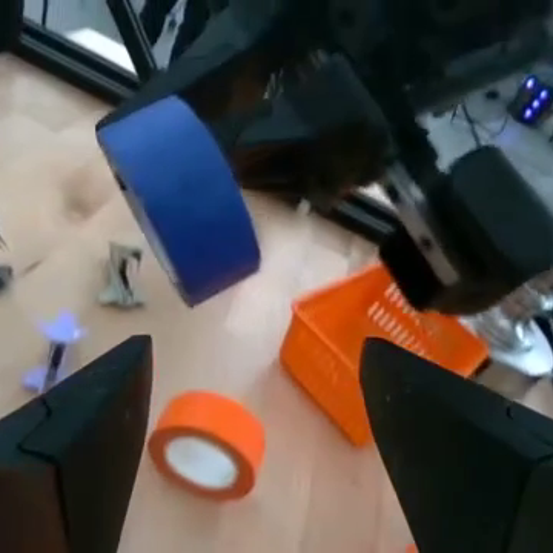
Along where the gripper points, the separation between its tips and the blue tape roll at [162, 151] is 3 centimeters.
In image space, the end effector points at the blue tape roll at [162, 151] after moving up.
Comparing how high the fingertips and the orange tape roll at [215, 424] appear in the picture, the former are higher.
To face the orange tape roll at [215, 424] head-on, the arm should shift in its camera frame down.
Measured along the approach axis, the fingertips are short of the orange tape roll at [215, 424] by 12 centimeters.
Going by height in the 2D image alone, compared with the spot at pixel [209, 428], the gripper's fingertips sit higher.
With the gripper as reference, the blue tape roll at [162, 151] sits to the left.
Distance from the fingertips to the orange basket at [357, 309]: 36 centimeters.
